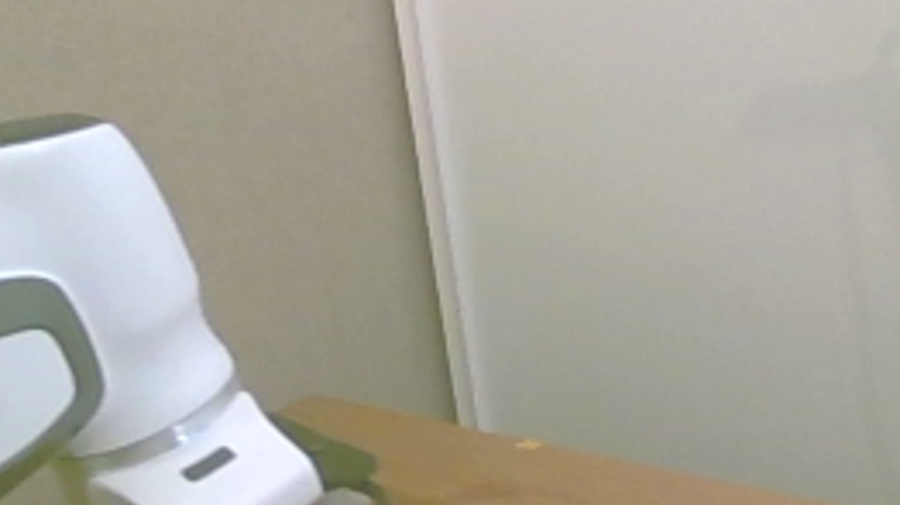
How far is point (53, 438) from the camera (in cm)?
50.5
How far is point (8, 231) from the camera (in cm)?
51.0
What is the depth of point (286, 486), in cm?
54.2
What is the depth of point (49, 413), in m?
0.502
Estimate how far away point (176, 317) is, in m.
0.556
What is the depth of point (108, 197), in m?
0.533
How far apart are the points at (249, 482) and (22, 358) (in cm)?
10.2
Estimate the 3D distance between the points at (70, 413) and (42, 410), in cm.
1.1
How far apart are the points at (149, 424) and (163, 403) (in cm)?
1.0
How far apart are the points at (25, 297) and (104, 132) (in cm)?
8.1
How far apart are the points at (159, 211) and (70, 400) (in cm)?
8.9
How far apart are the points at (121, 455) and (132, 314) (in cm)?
6.0
